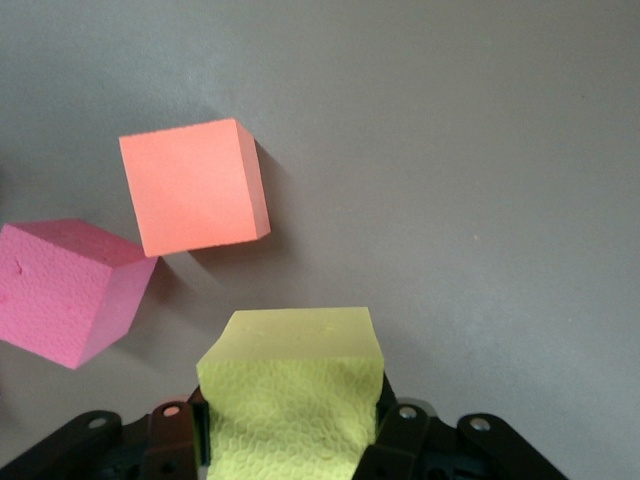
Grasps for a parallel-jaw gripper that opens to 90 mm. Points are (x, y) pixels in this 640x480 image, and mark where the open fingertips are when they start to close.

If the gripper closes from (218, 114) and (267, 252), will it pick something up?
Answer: Yes

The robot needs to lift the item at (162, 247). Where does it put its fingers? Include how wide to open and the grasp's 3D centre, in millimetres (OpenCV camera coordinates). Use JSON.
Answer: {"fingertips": [[196, 264], [234, 117]], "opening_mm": 89, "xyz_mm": [-63, -31, 226]}

